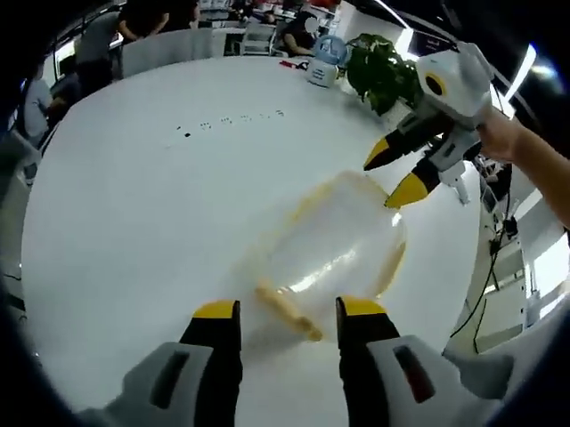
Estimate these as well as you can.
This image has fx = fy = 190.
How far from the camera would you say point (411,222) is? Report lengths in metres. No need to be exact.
Estimated at 0.31 m.

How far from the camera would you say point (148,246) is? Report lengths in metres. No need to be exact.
Estimated at 0.18 m.

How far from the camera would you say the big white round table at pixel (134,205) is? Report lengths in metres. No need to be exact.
Estimated at 0.19 m.

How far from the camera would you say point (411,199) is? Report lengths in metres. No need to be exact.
Estimated at 0.16 m.

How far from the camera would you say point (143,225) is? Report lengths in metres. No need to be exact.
Estimated at 0.19 m.

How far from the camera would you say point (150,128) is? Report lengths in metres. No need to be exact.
Estimated at 0.27 m.

